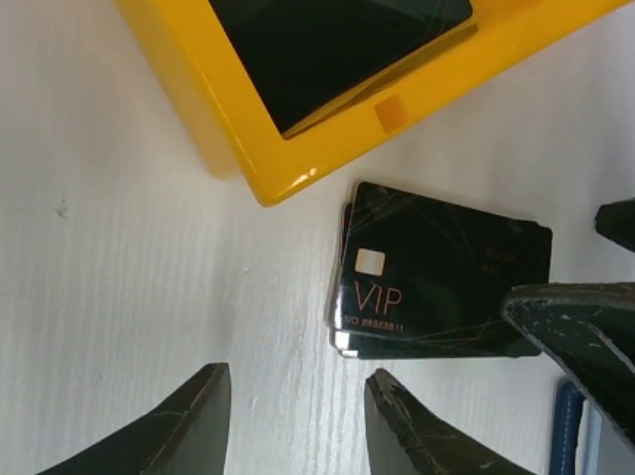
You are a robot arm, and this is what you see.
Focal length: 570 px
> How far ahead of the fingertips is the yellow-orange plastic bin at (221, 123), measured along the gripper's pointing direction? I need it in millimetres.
21 millimetres
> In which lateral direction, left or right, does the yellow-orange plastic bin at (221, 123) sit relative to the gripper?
left
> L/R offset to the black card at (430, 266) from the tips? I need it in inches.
2.0 inches to the right
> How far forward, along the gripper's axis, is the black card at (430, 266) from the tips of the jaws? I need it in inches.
2.8 inches
